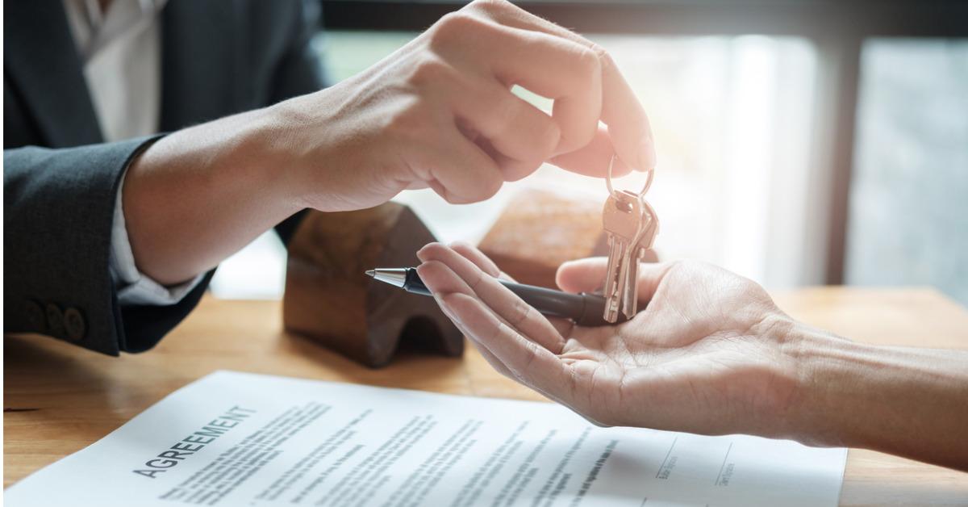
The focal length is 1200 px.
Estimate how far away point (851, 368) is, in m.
0.481
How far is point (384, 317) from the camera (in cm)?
61.8
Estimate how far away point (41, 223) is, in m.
0.577
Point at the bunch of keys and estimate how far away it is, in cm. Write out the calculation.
Position in the image: (625, 245)
Edges: (614, 155), (618, 320)
Span in the image = sqrt((618 - 614)^2 + (320 - 155)^2) = 165 px
Physical span ≈ 7.5 cm
Depth = focal length * physical span / span in the image = 1200 * 7.5 / 165 = 54.5 cm
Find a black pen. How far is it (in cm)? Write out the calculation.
Position in the image: (527, 293)
Edges: (366, 271), (621, 316)
Span in the image = sqrt((621 - 366)^2 + (316 - 271)^2) = 259 px
Physical span ≈ 12.0 cm
Depth = focal length * physical span / span in the image = 1200 * 12.0 / 259 = 55.6 cm
